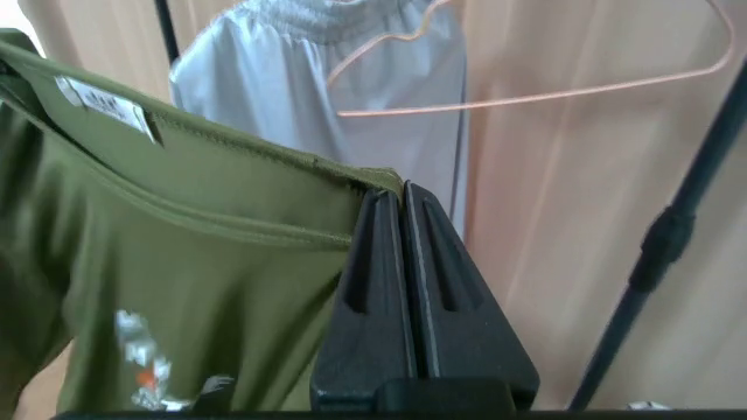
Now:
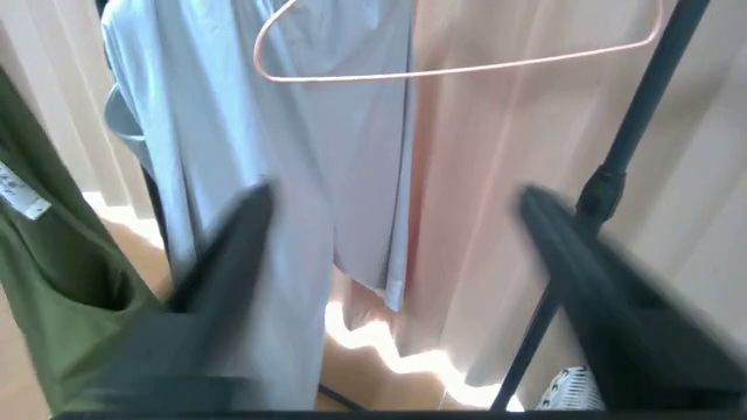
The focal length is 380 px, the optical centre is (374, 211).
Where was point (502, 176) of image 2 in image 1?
[553, 199]
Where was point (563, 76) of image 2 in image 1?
[618, 100]
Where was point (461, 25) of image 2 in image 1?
[510, 52]
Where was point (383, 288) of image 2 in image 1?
hidden
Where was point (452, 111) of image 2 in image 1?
[500, 135]
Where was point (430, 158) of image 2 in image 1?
[477, 180]
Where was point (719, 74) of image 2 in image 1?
out of view
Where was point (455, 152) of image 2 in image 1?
[504, 175]
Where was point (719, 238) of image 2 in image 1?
out of view
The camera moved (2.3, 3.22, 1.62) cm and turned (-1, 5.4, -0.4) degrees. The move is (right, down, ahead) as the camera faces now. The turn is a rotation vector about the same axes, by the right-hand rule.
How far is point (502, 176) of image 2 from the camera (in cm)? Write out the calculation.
Match in image 1: (553, 199)
Lens distortion: small
Corrected for the turn = (553, 199) rotated by (1, -5.4, 0.4) degrees = (511, 194)
Parallax in y = 194 - 176 = 18 px
Pixels from centre = 194 - 211 = -17 px
Depth = (focal length * move down - pixels from centre * move ahead) / parallax = (380 * 3.22 - (-17) * 1.62) / 18 = (1223.6 - (-27.54)) / 18 = 1251.14 / 18 = 69.5 cm
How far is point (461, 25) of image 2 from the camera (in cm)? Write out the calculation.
Match in image 1: (510, 52)
Lens distortion: small
Corrected for the turn = (510, 52) rotated by (1, -5.4, 0.4) degrees = (473, 50)
Parallax in y = 50 - 25 = 25 px
Pixels from centre = 50 - 211 = -161 px
Depth = (focal length * move down - pixels from centre * move ahead) / parallax = (380 * 3.22 - (-161) * 1.62) / 25 = (1223.6 - (-260.82)) / 25 = 1484.42 / 25 = 59.4 cm
